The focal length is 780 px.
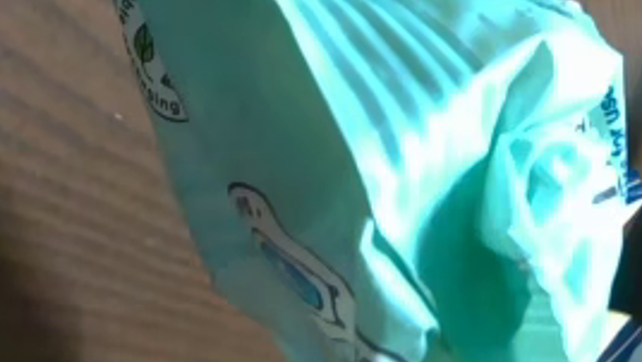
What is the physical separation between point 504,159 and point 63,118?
0.101m

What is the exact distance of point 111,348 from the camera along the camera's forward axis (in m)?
0.186

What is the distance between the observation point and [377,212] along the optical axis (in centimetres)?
6.3

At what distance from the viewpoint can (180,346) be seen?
20.4 centimetres

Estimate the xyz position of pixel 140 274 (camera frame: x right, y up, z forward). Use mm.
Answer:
(-37, -20, 182)

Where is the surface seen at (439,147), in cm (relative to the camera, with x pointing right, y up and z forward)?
(1.0, 0.3, 6.4)

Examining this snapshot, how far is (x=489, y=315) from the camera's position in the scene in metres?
0.067

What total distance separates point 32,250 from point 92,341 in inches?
1.26

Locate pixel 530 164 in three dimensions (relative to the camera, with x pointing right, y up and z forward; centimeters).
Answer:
(1.9, 0.1, 6.7)

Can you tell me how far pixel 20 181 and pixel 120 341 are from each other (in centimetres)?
5.3

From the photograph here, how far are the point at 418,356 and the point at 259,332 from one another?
167mm

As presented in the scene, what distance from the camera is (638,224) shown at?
58.5 cm

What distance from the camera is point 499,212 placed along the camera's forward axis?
6.5cm

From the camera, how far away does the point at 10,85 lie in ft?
0.448

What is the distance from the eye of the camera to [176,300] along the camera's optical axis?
195mm

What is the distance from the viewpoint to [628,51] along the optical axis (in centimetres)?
38.1

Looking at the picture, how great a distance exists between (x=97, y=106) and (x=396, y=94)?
0.098 meters
